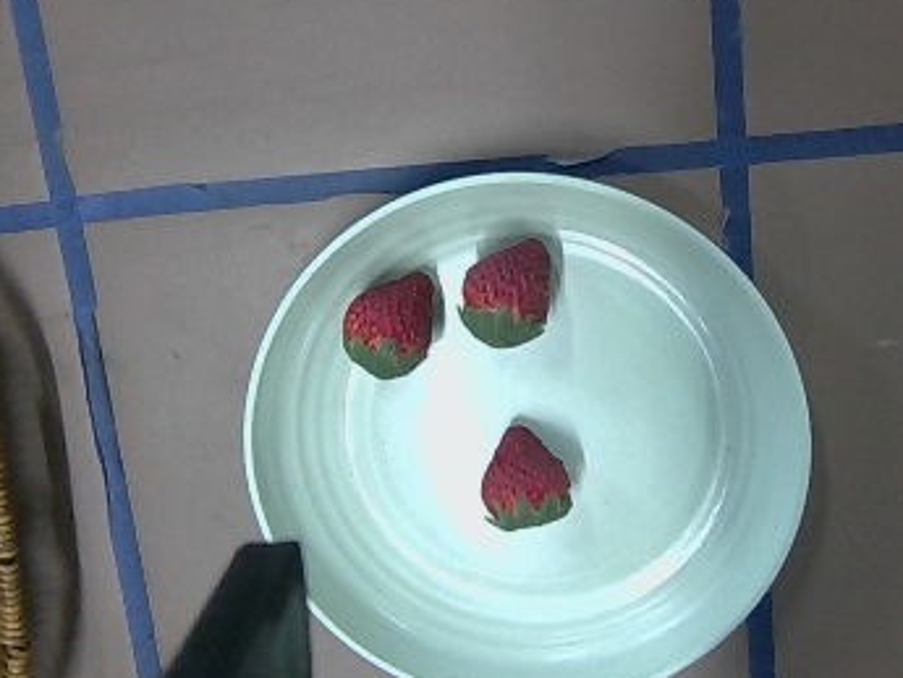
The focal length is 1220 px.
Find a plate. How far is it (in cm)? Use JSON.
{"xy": [694, 564], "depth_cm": 45.2}
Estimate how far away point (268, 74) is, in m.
0.426
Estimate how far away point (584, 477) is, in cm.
45.2
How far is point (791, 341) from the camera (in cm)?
44.1
